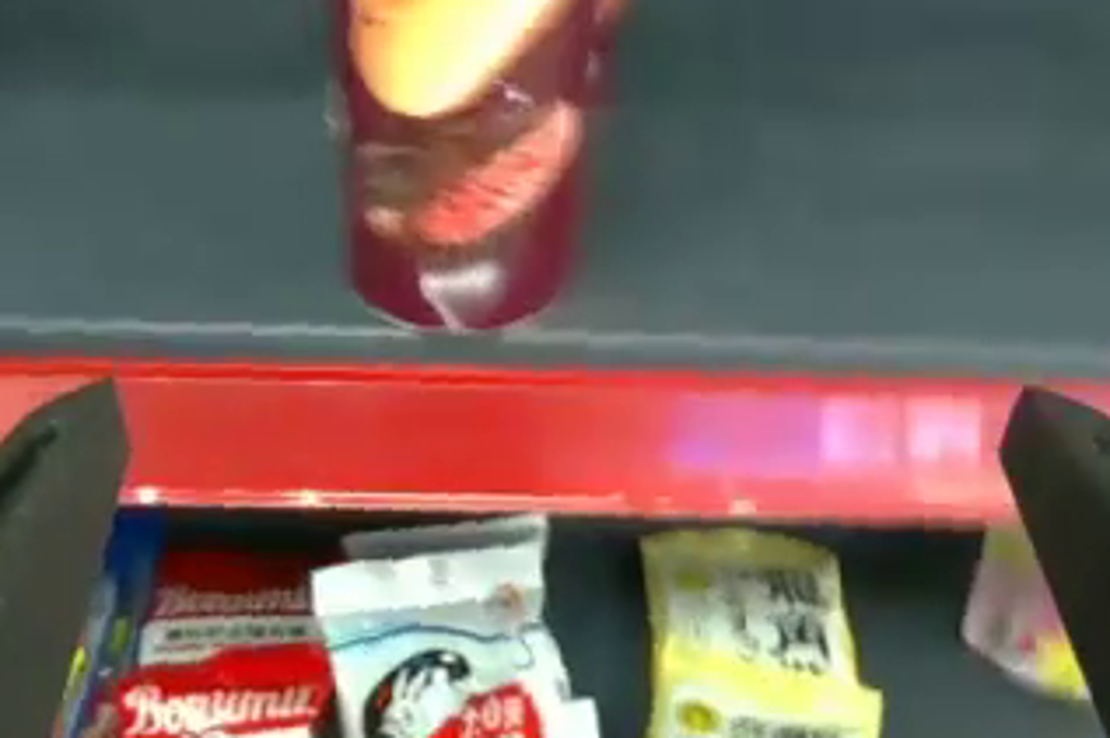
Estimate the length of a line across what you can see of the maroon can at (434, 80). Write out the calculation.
True size ≈ 5.9 cm
Endpoints: (337, 80), (593, 80)
Size in pixels = 593 - 337 = 256 px
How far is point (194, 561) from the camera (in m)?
0.783
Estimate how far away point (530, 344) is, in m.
0.310
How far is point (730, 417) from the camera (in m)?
0.310
